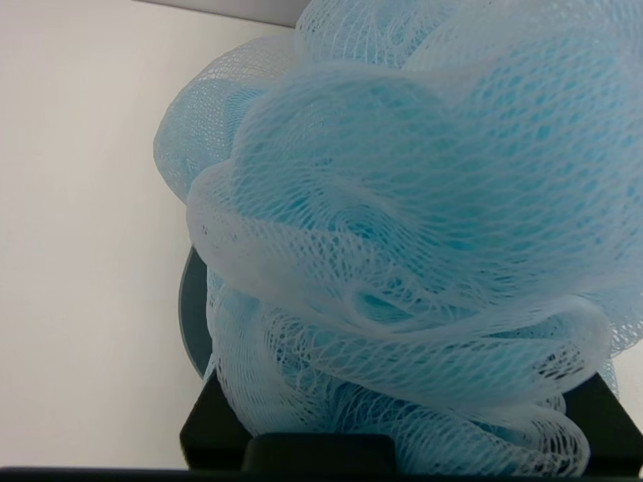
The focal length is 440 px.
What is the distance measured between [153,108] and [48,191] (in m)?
0.063

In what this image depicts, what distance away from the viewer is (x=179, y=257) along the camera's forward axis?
20.1 centimetres

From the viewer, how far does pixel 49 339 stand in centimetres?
20.3

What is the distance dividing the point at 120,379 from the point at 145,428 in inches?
0.93

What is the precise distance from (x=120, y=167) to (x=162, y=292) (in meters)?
0.063

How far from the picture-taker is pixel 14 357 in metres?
0.203

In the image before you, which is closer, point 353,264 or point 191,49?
point 353,264

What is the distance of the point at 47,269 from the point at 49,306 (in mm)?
17

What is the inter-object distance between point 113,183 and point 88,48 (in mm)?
71

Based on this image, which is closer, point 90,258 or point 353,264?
point 353,264

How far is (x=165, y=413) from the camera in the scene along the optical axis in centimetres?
19.3

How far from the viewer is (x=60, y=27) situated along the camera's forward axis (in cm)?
22.3

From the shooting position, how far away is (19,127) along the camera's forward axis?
0.717 ft

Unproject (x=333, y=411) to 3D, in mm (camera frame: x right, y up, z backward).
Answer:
(2, -27, -69)

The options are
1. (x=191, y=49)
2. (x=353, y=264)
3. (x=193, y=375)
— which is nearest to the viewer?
(x=353, y=264)

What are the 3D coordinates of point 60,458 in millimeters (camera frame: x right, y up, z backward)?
(-114, -95, -195)

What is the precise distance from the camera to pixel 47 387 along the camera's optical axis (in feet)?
0.655

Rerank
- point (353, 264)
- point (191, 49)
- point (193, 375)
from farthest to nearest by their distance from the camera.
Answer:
1. point (191, 49)
2. point (193, 375)
3. point (353, 264)

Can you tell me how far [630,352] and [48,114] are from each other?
0.943 ft

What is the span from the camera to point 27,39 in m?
0.224

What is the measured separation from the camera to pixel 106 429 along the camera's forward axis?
194 millimetres

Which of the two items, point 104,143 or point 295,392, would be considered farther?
point 104,143

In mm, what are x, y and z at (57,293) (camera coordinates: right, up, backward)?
(-120, -24, -205)
